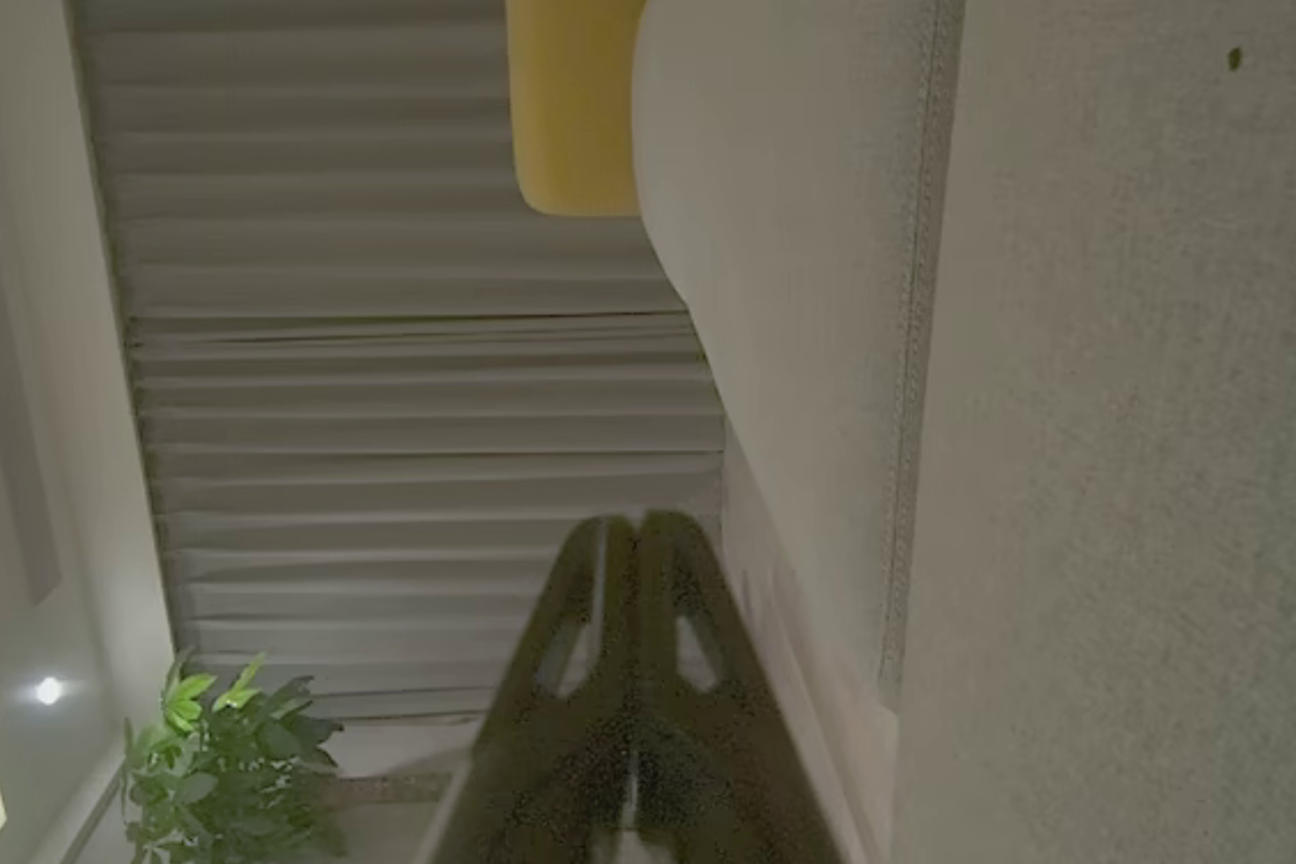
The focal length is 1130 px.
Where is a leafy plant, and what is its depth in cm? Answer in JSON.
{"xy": [228, 766], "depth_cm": 337.0}
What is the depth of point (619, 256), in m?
3.716
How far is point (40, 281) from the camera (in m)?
3.592
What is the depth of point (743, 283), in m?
0.884
